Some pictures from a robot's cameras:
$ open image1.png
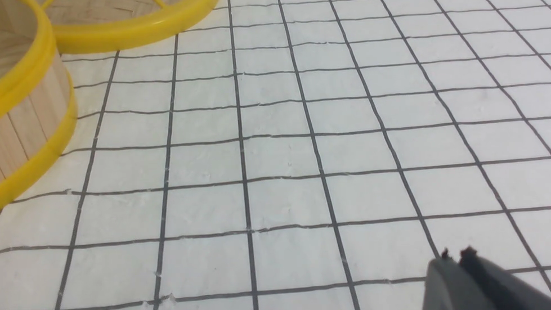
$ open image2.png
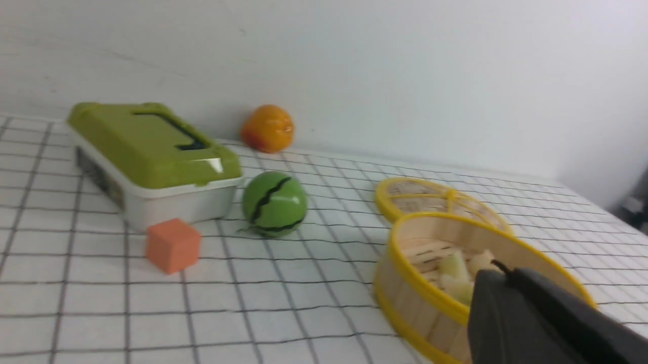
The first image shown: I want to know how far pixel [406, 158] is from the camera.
324 mm
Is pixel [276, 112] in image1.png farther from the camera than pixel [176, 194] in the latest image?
no
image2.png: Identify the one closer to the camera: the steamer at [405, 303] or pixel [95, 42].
the steamer at [405, 303]
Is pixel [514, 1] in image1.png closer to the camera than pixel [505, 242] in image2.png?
yes
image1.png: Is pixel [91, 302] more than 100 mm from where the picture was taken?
yes
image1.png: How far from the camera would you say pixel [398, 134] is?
342 mm
